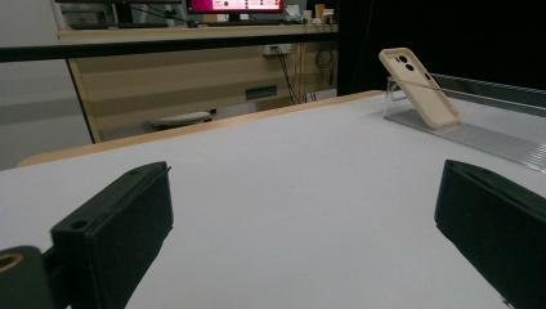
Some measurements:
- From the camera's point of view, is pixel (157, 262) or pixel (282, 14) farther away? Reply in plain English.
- Pixel (282, 14) is farther.
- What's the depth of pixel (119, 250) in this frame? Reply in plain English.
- Pixel (119, 250) sits about 65mm away.
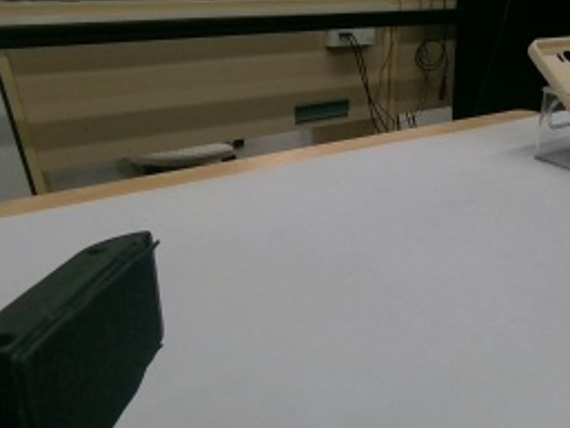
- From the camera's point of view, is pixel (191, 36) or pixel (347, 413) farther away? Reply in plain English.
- Pixel (191, 36) is farther.
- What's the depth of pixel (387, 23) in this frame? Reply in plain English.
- Pixel (387, 23) sits about 1274mm away.
